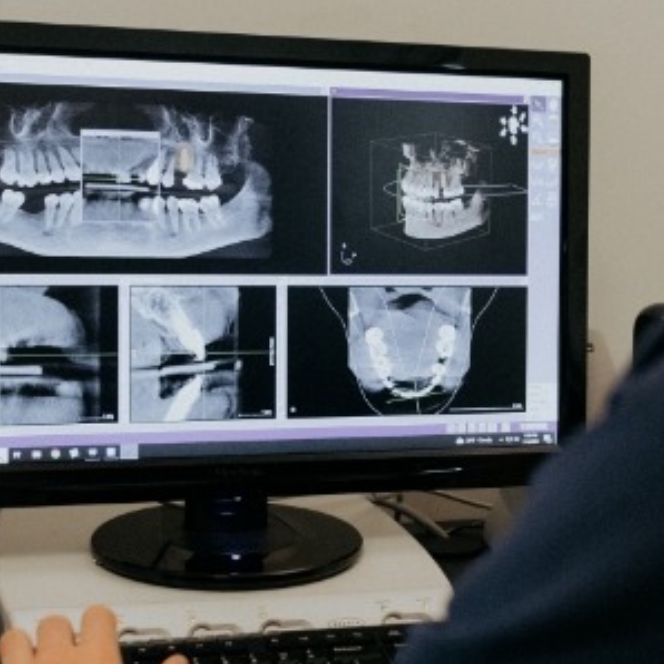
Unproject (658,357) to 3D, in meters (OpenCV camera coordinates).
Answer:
(0.13, 0.01, 0.61)

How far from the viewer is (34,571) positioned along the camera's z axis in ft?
4.20

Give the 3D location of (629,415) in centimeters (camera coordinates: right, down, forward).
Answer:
(11, 3, 56)

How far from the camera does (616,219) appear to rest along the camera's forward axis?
64.5 inches

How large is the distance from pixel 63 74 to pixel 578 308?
0.48m

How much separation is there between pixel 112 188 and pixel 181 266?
0.08 meters

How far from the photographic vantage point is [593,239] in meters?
1.63

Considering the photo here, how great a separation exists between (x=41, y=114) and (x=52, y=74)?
0.11 ft

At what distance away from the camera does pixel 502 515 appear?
154 cm

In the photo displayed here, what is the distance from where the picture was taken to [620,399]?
0.58 meters

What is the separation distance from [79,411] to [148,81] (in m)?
0.27

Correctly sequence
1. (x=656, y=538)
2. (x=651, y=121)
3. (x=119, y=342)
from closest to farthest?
(x=656, y=538) → (x=119, y=342) → (x=651, y=121)

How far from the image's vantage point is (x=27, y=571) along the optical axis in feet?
4.20

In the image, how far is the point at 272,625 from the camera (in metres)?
1.18

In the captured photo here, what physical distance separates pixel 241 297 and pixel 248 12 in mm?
353

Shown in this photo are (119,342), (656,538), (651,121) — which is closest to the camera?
(656,538)

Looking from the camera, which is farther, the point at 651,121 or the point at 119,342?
the point at 651,121

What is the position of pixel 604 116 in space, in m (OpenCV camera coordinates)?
(0.29, -0.23, 1.62)

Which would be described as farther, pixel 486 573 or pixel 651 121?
pixel 651 121

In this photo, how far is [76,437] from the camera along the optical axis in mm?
1271

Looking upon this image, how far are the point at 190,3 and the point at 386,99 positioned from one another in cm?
28

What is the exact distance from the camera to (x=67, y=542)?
1370 millimetres

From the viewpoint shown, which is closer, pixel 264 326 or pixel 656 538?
pixel 656 538
